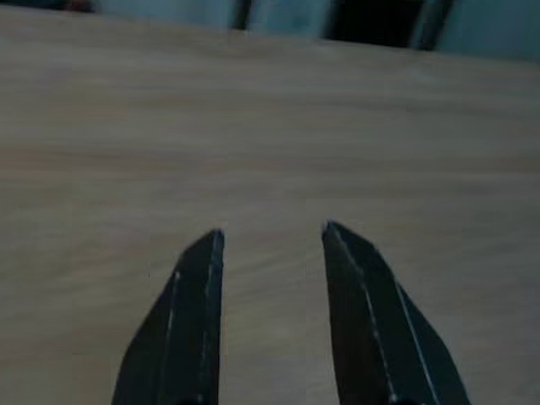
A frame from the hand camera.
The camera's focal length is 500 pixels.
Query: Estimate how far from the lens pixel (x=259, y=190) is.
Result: 11.1 inches
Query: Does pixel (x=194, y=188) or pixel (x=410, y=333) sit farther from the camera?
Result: pixel (x=194, y=188)
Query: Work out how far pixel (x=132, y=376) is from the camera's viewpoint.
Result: 2.7 inches
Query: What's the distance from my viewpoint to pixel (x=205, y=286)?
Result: 3.3 inches
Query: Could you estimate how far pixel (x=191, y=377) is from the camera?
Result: 2.6 inches
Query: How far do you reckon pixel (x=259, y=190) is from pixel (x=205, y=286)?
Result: 7.8 inches
